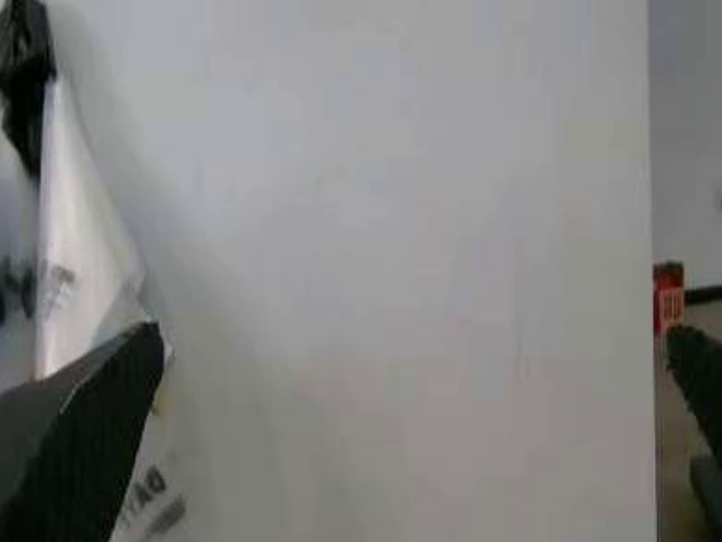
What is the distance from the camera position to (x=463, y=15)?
0.510 metres

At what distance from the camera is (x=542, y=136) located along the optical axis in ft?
1.701

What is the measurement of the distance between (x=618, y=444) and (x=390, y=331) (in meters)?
0.219

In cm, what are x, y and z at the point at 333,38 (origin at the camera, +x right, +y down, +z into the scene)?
(-2.4, -14.2, 50.5)

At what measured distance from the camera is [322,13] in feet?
1.653

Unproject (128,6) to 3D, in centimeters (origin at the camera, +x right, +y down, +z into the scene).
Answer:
(-18.9, -16.0, 49.5)

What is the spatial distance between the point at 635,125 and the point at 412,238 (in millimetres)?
202

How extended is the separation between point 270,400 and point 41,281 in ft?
0.629

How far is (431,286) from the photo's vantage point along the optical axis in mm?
518

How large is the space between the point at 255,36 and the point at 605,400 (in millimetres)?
381

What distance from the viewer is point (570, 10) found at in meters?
0.515

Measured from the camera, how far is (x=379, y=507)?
0.523 meters

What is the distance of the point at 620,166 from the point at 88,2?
0.454 metres

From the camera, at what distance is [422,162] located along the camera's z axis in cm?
51.3

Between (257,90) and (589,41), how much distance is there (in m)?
0.278

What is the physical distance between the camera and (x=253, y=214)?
0.507 meters

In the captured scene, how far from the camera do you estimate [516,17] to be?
20.19 inches

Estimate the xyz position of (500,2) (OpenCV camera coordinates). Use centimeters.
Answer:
(11.4, -16.5, 51.2)
